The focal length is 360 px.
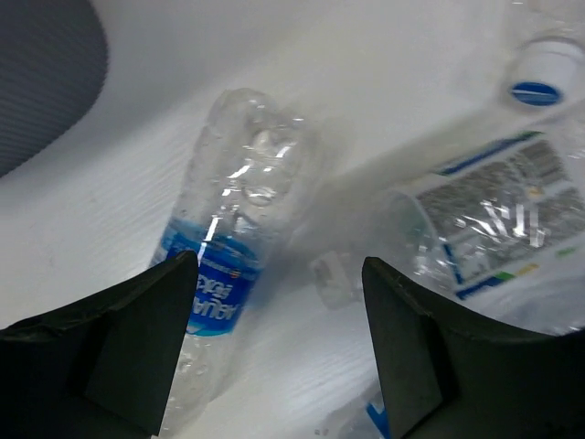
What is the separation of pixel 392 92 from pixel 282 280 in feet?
0.451

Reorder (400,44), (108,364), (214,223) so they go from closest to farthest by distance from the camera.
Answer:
(108,364), (214,223), (400,44)

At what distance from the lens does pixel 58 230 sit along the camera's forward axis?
0.781 ft

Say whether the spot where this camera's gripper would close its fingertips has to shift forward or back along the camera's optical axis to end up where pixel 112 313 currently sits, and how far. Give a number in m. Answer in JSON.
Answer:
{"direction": "back", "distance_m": 0.066}

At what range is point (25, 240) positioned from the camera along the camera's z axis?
0.785 feet

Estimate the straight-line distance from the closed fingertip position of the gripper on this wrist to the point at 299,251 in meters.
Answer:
0.080

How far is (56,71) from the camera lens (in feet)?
0.639

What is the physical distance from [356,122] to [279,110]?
50 mm

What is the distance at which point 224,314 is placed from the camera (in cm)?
18.5

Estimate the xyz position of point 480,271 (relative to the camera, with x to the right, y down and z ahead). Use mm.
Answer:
(85, 22, 161)

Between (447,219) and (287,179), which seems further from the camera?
(287,179)

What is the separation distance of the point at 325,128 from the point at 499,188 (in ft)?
0.353

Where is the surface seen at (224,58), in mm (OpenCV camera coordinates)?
(-44, -106, 231)

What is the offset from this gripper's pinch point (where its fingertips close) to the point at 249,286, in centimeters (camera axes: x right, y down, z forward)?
(-1.7, 1.8, 4.4)

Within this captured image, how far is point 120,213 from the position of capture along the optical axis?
0.236 metres

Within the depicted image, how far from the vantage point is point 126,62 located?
23.5 cm

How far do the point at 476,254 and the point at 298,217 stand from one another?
4.18 inches

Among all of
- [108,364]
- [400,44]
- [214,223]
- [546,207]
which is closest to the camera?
[108,364]

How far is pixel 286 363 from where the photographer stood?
23.0cm

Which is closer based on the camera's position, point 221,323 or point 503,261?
point 503,261

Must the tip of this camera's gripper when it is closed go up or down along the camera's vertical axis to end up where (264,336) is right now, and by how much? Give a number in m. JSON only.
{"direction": "down", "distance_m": 0.056}

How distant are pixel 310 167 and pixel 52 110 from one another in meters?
0.159

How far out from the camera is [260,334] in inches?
9.08

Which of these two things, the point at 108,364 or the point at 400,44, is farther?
the point at 400,44

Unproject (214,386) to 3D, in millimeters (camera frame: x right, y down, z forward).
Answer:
(-51, 106, 233)

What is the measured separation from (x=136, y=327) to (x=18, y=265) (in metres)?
0.204

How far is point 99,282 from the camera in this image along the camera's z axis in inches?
9.31
